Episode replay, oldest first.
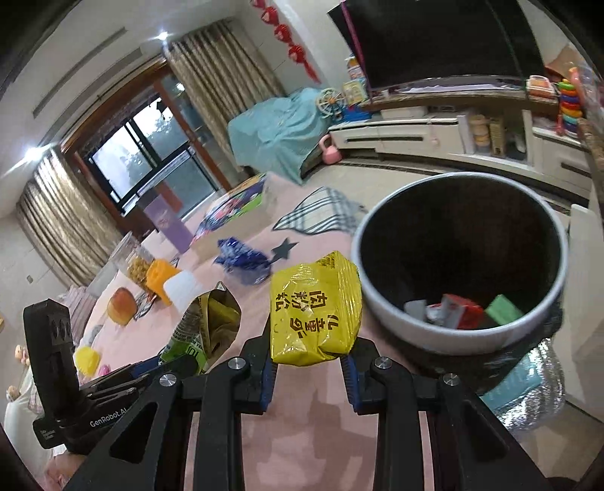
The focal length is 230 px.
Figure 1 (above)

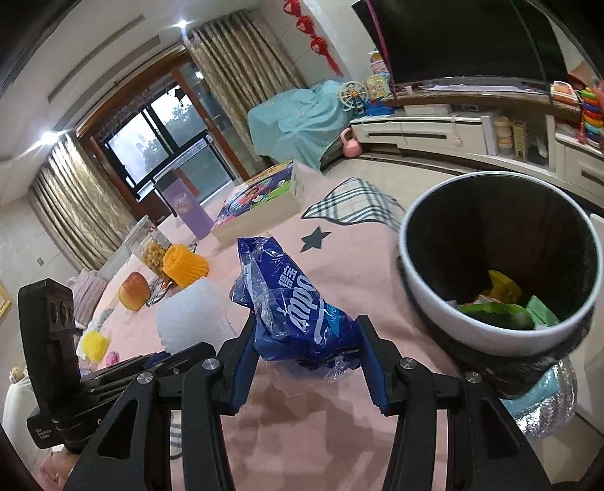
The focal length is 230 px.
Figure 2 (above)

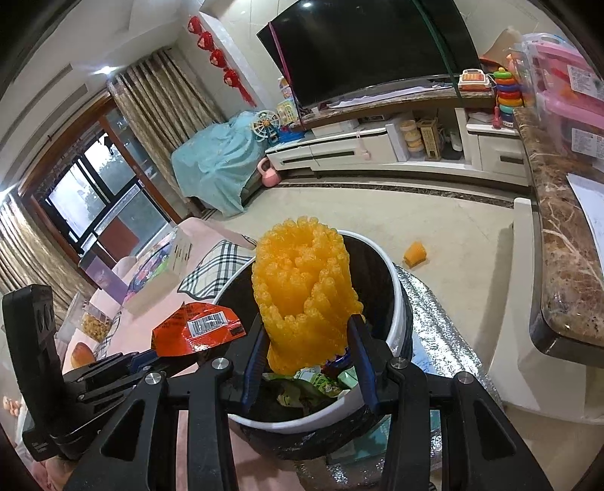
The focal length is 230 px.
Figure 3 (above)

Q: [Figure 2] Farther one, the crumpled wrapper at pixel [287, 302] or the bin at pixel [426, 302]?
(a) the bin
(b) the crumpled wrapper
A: (a)
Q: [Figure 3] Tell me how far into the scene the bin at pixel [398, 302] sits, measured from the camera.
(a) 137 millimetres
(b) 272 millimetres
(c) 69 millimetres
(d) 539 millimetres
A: (a)
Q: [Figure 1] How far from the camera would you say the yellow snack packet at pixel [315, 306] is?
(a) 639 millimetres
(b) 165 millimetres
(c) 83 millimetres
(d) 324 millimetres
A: (c)
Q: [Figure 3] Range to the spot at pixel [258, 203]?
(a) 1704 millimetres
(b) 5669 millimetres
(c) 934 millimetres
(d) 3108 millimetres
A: (a)
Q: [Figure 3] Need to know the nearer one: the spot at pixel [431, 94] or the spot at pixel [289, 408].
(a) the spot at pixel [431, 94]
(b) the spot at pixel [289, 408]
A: (b)
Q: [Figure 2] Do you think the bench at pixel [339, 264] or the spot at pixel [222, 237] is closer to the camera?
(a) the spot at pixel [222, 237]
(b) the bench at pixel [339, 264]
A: (b)
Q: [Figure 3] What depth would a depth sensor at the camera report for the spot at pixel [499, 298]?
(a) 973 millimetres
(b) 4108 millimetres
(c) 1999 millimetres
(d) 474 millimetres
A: (d)
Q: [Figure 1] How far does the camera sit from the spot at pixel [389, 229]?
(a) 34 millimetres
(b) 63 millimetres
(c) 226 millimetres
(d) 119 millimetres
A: (c)
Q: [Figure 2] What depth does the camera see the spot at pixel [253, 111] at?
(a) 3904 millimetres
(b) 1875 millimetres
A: (b)
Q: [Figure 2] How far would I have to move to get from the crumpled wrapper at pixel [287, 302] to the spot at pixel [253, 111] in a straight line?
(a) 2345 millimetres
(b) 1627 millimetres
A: (a)
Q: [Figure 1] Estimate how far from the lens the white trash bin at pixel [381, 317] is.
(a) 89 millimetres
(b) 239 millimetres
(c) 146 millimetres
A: (c)
